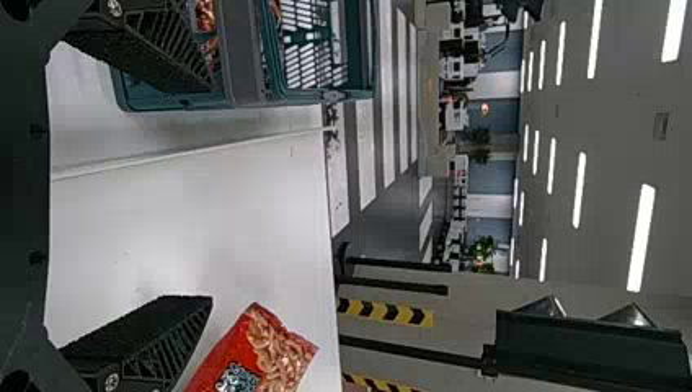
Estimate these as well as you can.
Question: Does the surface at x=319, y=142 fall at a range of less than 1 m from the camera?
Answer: yep

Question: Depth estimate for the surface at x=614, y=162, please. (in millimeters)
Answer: roughly 4412 mm

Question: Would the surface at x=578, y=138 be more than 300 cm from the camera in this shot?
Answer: yep

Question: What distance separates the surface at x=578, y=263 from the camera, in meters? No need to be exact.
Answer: roughly 5.63 m

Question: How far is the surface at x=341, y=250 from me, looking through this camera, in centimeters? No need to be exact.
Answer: roughly 300 cm

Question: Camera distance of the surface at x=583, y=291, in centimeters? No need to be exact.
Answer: roughly 269 cm

